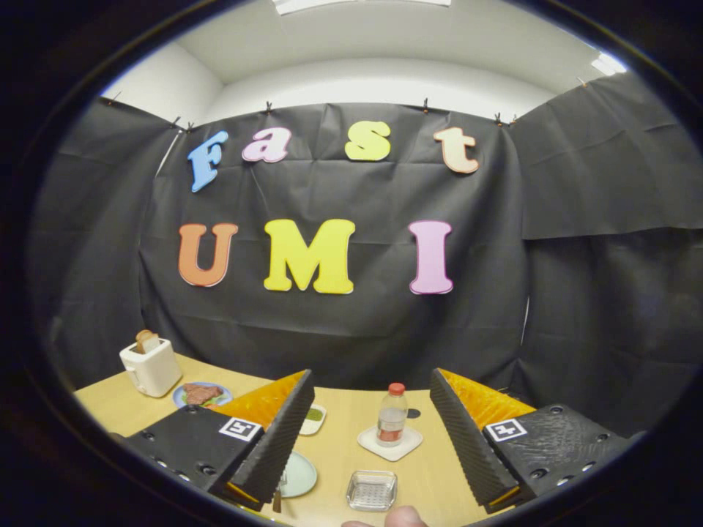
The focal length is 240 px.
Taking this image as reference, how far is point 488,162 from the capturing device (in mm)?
886

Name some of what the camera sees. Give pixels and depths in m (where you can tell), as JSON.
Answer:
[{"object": "utensil handle", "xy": [277, 500]}, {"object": "bottle", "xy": [392, 414], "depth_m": 0.361}, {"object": "toaster", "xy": [151, 366]}, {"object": "plate", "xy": [302, 475]}, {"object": "wire cutlery holder", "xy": [373, 489]}, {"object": "desk", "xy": [338, 446]}]

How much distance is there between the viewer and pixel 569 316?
0.560 metres

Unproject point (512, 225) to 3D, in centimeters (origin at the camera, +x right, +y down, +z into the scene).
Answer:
(69.7, -20.1, 84.8)

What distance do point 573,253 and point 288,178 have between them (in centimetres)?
118.5

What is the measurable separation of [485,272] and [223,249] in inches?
42.44

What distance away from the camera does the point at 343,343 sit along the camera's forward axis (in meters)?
0.842

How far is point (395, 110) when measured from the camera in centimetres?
94.7

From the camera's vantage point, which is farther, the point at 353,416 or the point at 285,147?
the point at 285,147

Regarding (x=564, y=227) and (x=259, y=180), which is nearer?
(x=564, y=227)

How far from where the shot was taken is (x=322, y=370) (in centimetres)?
83.3

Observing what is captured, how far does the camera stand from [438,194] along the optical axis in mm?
914

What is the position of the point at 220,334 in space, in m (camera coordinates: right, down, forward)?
(-0.562, 0.334, 0.839)

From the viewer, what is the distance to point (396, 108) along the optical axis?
94.8cm

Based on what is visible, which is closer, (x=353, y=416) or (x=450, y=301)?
(x=353, y=416)

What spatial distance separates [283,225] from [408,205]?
504mm

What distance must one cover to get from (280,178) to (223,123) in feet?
2.039

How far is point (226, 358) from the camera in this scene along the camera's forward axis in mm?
832
